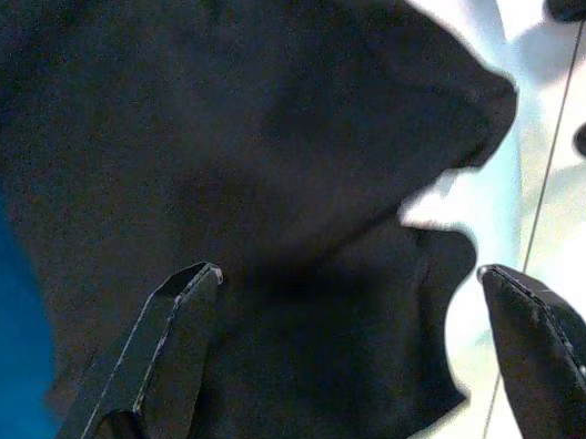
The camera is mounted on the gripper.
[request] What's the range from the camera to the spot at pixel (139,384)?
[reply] 2.7 inches.
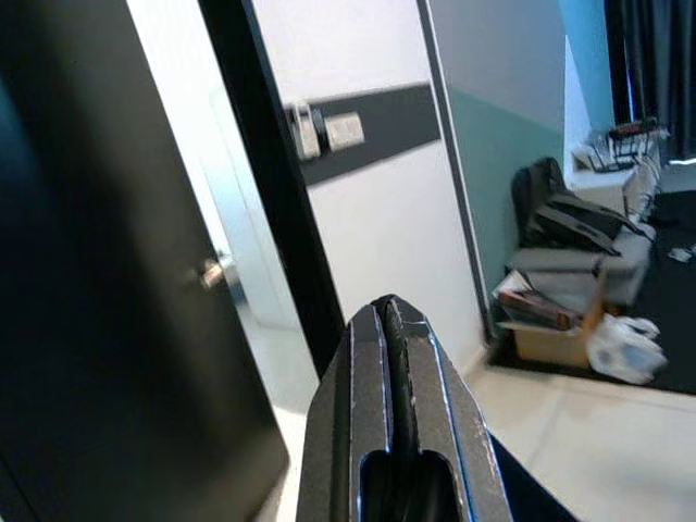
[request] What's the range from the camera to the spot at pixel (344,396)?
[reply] 2.9 inches.
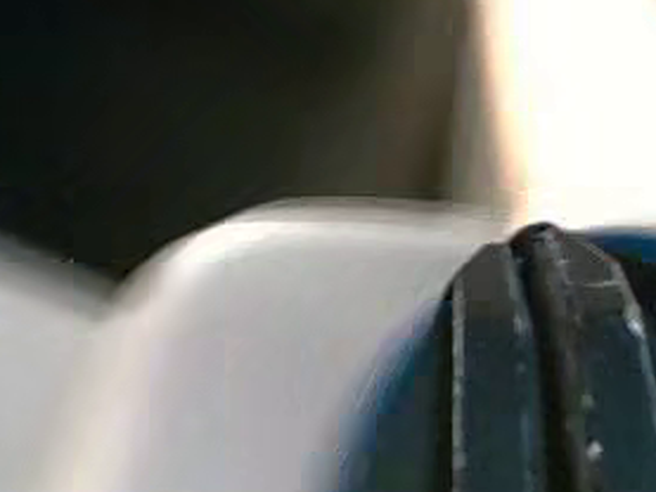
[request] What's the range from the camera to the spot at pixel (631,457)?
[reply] 2.9 inches.
